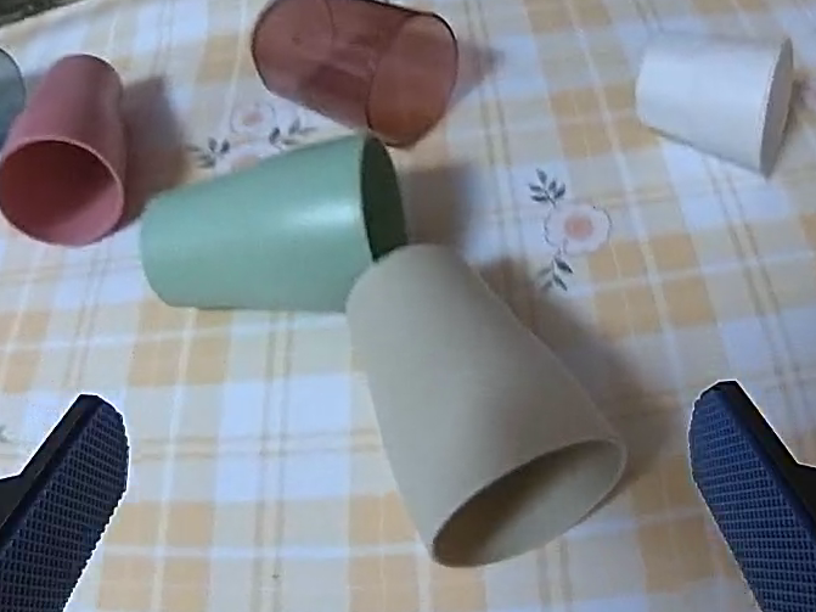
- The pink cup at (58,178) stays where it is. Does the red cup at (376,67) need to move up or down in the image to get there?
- down
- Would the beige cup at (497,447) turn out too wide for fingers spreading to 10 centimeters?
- no
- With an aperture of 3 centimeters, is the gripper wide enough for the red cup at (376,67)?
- no
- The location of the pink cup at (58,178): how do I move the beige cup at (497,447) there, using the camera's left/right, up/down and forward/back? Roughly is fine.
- 22 centimeters left, then 8 centimeters up, then 19 centimeters forward
